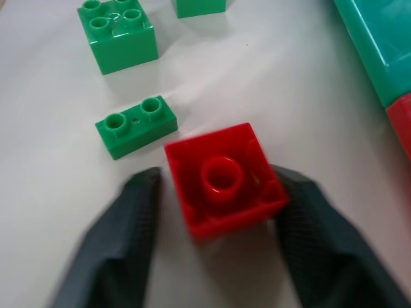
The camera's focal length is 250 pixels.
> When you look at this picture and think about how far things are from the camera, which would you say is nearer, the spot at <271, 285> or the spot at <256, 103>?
The spot at <271, 285>
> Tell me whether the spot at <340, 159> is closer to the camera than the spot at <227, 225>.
No
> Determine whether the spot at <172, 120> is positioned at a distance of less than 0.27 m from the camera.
Yes
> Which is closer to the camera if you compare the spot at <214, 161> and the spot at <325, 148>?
The spot at <214, 161>
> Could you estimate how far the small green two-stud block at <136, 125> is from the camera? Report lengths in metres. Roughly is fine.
Approximately 0.11 m
